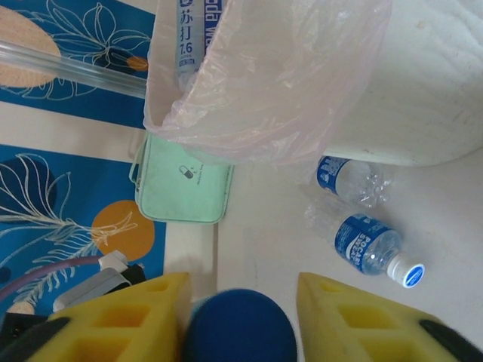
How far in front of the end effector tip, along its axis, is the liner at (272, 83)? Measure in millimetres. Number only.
86

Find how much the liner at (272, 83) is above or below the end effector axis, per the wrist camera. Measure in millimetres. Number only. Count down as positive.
-49

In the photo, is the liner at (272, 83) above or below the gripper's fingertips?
above

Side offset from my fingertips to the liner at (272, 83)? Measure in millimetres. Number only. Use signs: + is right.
14

